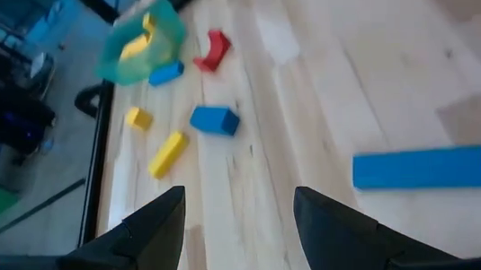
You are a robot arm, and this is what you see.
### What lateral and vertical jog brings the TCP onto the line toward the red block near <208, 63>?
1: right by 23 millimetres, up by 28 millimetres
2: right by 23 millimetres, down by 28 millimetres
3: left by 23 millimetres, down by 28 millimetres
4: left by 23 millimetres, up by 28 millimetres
4

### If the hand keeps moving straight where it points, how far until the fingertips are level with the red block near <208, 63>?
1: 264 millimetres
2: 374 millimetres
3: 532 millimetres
2

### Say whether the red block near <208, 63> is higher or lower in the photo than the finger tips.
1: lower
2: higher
2

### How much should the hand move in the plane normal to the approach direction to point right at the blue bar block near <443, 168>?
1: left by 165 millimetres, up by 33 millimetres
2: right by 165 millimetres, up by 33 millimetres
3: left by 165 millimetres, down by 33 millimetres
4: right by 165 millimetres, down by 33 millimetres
4

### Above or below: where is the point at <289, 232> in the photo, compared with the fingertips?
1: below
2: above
1

